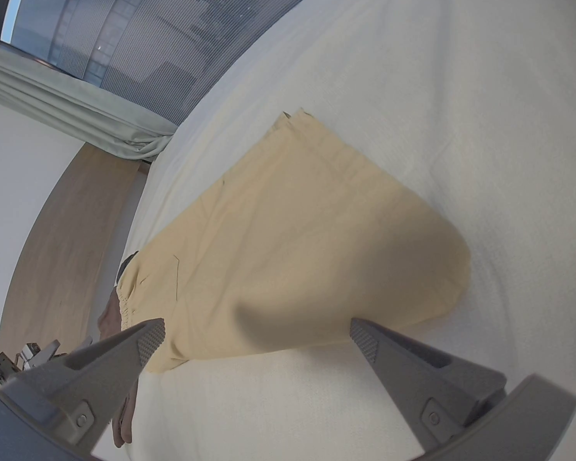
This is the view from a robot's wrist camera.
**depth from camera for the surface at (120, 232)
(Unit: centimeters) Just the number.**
81.1

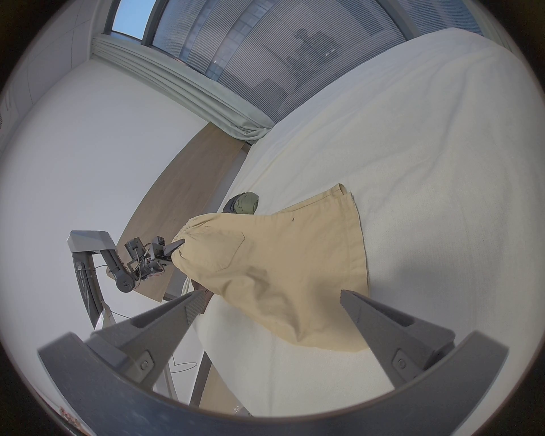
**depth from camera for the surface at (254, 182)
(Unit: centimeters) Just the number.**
66.7

